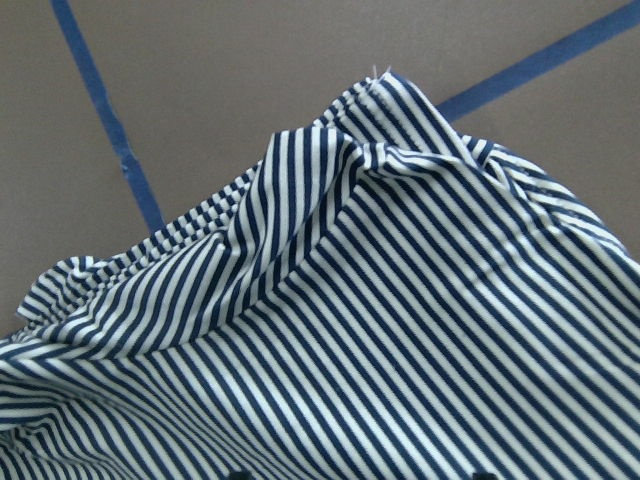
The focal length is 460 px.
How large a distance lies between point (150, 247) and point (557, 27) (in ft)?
0.67

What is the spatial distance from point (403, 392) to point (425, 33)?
0.521 feet

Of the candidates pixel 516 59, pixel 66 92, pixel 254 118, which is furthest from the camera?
pixel 66 92

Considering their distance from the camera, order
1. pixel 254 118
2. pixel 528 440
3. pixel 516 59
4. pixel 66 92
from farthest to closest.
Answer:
pixel 66 92, pixel 254 118, pixel 516 59, pixel 528 440

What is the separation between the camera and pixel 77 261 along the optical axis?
0.22 meters

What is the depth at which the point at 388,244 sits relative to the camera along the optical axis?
196 mm

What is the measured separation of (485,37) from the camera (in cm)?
20.6

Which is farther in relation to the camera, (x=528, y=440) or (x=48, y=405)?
(x=48, y=405)

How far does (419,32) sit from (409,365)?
0.15 meters

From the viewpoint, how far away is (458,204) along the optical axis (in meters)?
0.19

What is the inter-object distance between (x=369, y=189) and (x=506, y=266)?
6.4 centimetres

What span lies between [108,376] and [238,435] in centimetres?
6.3

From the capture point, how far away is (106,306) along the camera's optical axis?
205 mm

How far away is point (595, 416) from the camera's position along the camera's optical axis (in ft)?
0.58

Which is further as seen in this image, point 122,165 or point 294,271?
point 122,165

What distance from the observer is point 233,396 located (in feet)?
0.63

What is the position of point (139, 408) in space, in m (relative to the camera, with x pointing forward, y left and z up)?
(0.205, 0.081, -0.076)

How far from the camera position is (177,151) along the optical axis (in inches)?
9.20

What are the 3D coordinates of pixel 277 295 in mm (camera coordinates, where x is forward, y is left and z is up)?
(201, 19, -25)

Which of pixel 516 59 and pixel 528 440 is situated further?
pixel 516 59

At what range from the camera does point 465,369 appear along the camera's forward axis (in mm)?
186

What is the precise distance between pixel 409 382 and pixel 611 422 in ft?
0.25

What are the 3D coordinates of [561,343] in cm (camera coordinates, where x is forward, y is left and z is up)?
(17.9, -9.3, -4.1)
